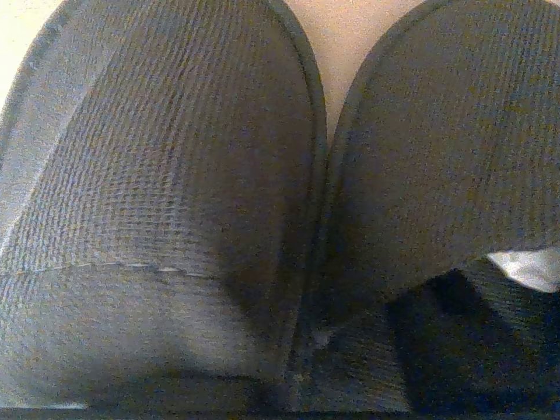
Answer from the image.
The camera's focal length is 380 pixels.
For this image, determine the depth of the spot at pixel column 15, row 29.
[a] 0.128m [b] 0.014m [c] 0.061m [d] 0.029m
a
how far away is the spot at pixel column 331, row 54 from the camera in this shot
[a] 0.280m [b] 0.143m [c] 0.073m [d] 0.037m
b
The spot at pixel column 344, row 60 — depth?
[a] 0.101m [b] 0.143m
b
